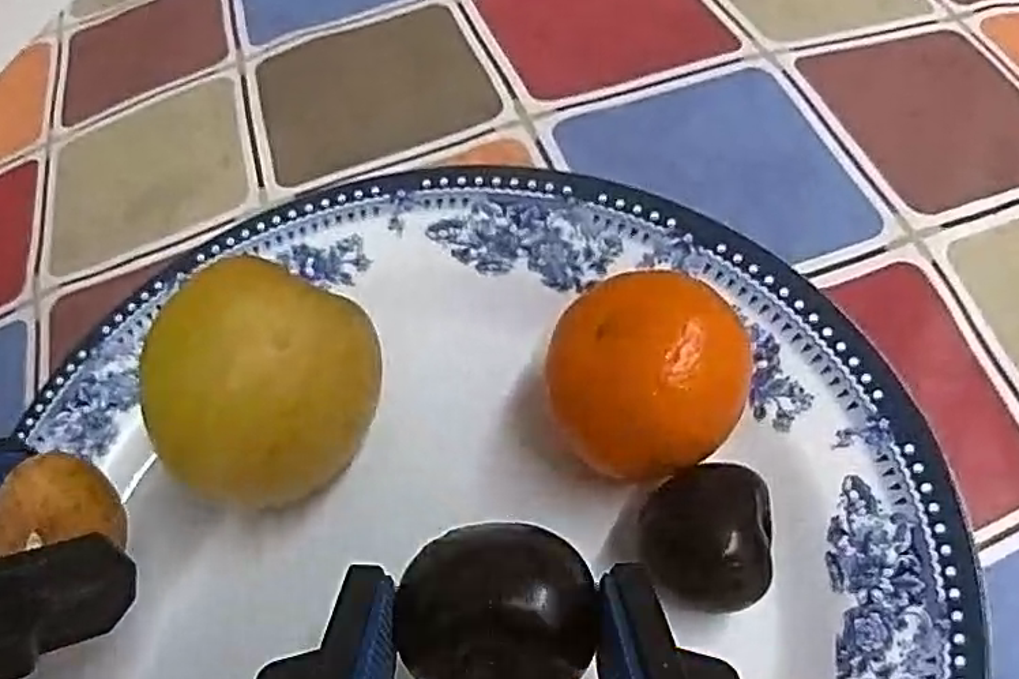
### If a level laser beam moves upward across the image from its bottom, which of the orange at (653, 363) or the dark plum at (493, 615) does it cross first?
the dark plum

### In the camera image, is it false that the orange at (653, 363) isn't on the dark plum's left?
no

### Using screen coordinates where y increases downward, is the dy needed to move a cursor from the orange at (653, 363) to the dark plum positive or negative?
positive

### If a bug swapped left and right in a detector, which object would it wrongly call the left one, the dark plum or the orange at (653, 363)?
the orange

